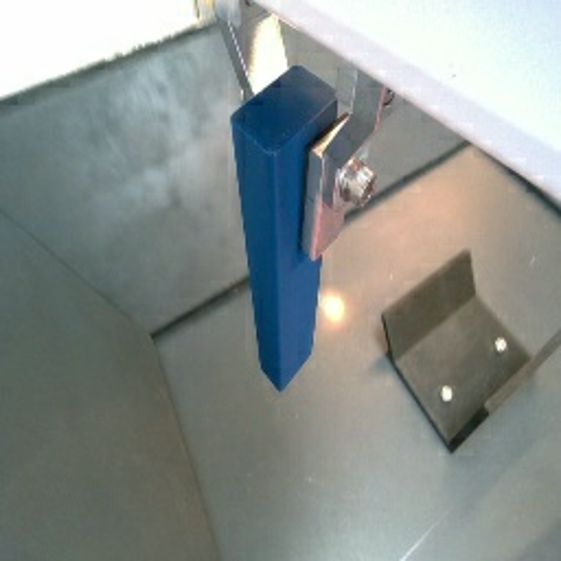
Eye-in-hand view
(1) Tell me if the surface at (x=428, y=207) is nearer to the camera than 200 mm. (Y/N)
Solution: N
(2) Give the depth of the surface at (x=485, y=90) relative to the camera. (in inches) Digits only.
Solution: 3
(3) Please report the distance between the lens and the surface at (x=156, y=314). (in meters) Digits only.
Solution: 0.36
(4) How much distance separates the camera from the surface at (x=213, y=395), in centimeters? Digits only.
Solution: 34
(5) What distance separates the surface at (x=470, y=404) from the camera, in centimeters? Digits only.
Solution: 32
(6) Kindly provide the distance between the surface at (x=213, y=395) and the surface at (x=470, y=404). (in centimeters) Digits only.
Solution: 24
